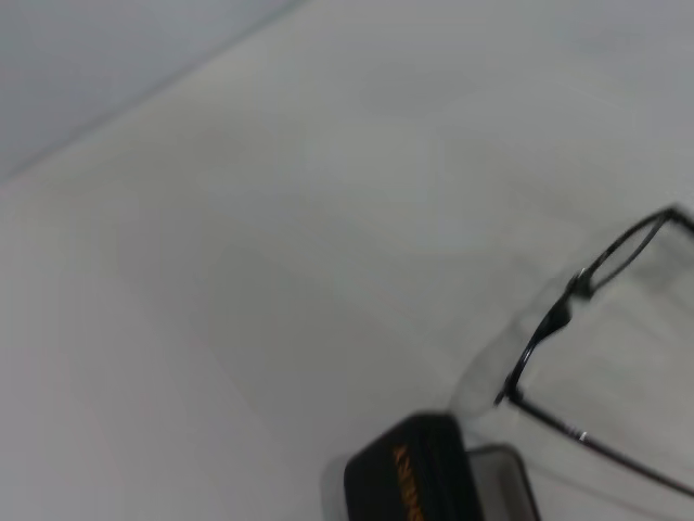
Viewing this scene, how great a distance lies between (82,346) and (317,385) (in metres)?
0.163

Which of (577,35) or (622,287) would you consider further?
(577,35)

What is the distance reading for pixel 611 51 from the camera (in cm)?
51.0

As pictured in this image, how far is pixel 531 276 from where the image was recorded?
41.8cm

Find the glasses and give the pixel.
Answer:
(586, 287)

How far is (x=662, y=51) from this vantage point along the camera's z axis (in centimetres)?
50.3

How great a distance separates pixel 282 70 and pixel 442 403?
29.9cm

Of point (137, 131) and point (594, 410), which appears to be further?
point (137, 131)

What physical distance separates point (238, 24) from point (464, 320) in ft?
1.005

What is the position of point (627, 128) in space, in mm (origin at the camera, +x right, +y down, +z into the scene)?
(201, -94, 466)

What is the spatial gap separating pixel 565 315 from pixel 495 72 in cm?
20.9

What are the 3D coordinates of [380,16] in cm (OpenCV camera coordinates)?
(3.3, -20.5, 55.4)

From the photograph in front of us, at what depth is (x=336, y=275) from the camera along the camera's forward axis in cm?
44.1

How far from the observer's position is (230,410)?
40.8cm

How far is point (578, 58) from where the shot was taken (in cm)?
50.9

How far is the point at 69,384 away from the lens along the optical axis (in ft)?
1.417

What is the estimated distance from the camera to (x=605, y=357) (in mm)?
386
